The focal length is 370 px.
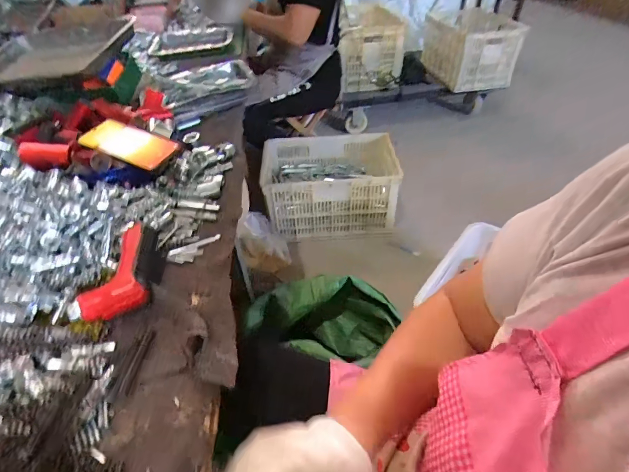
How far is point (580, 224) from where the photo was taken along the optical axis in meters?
0.23

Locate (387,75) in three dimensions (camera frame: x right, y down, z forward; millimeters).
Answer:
(387, -853, 1945)

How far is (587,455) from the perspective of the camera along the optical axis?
0.18m

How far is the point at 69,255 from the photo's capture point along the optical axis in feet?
1.54

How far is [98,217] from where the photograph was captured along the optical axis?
0.51 m

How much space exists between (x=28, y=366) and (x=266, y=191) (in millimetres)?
962

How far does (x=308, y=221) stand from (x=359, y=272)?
302 millimetres

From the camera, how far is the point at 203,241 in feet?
1.72

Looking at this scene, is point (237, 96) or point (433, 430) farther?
point (237, 96)

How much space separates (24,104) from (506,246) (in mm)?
992

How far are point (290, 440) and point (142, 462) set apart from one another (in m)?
0.15

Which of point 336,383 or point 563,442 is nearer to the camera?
point 563,442

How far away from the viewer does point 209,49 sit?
1283 mm

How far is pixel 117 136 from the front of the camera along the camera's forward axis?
2.033 ft

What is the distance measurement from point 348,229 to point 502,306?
1.07m

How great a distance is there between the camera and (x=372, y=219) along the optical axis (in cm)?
133.2

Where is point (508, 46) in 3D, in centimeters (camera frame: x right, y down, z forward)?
(92.1, -90.1, 173.7)

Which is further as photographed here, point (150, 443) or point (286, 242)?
point (286, 242)

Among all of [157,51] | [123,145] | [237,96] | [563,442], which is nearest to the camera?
[563,442]

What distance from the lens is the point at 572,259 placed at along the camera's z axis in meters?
0.22

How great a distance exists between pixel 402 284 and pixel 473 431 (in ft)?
4.20

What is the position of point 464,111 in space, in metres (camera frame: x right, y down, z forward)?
(0.932, -0.771, 2.276)

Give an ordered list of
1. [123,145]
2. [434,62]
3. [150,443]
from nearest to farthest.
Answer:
1. [150,443]
2. [123,145]
3. [434,62]
